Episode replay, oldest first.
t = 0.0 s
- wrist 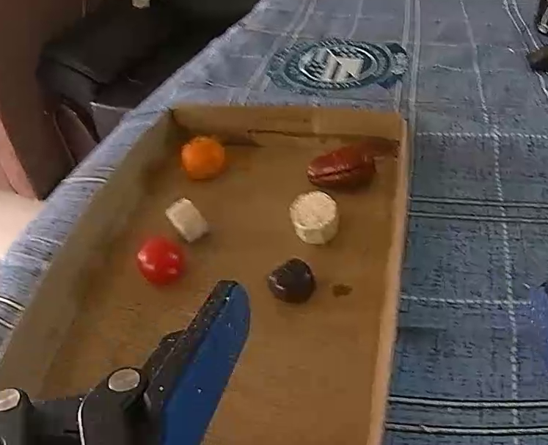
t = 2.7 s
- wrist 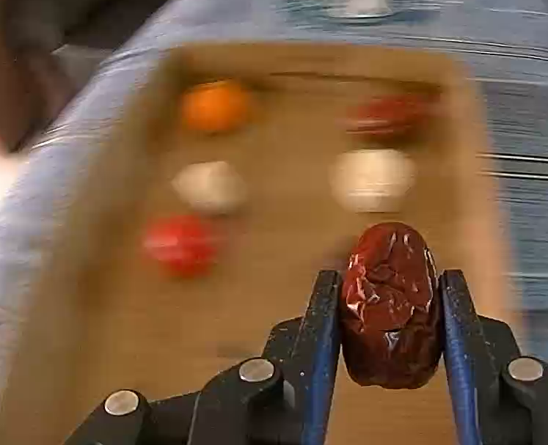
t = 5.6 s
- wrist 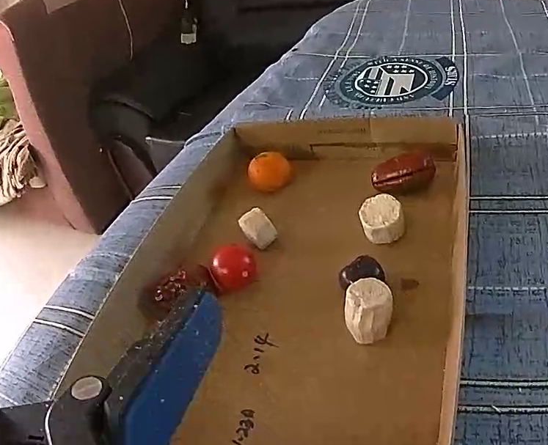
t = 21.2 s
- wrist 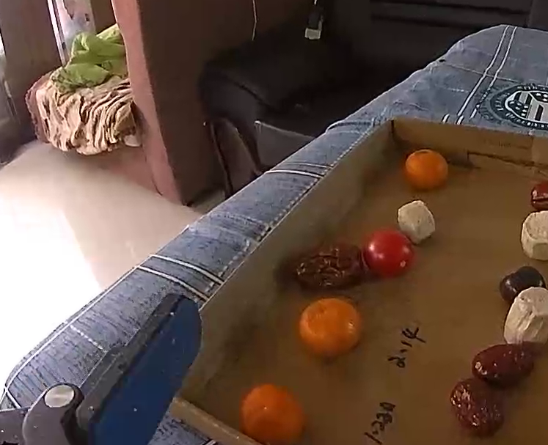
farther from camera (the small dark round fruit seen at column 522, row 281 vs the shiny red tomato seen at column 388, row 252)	The shiny red tomato
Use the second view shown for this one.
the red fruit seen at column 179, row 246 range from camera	20.6 cm
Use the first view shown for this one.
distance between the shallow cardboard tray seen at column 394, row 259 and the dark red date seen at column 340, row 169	9.6 cm
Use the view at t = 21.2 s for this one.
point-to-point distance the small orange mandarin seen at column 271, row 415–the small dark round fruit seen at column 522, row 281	15.3 cm
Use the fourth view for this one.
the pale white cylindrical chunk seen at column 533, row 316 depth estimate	19.2 cm
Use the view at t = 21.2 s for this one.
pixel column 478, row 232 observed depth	28.9 cm
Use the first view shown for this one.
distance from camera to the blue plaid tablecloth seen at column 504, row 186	30.7 cm
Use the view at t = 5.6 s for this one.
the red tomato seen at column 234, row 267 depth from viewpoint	28.6 cm
